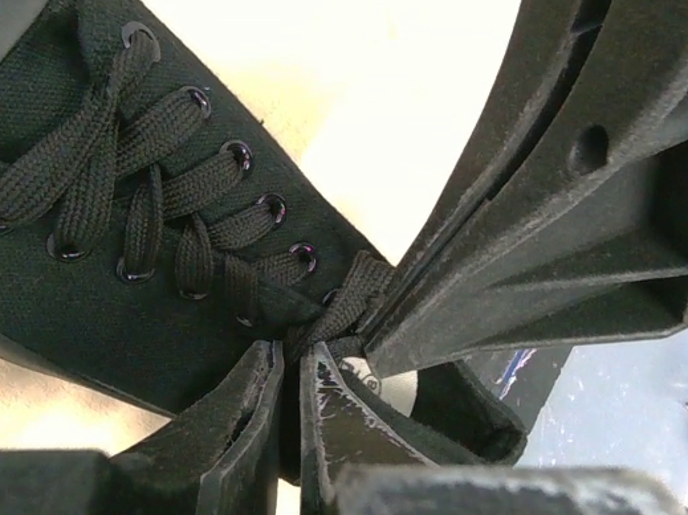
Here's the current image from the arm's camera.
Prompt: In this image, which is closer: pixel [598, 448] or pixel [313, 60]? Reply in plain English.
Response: Between pixel [598, 448] and pixel [313, 60], the one closer to the camera is pixel [313, 60].

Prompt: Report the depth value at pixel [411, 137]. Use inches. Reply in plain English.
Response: Along the camera's viewing axis, pixel [411, 137] is 10.1 inches out.

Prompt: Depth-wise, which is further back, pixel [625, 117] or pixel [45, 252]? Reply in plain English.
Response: Between pixel [45, 252] and pixel [625, 117], the one that lies farther from the camera is pixel [45, 252].

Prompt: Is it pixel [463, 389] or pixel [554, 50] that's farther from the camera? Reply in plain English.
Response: Between pixel [463, 389] and pixel [554, 50], the object deeper in the scene is pixel [463, 389].

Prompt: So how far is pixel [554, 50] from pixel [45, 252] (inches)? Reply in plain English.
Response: The actual distance between pixel [554, 50] and pixel [45, 252] is close to 4.4 inches.

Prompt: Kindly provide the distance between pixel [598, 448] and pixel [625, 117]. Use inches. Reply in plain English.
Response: The vector from pixel [598, 448] to pixel [625, 117] has a length of 16.4 inches.

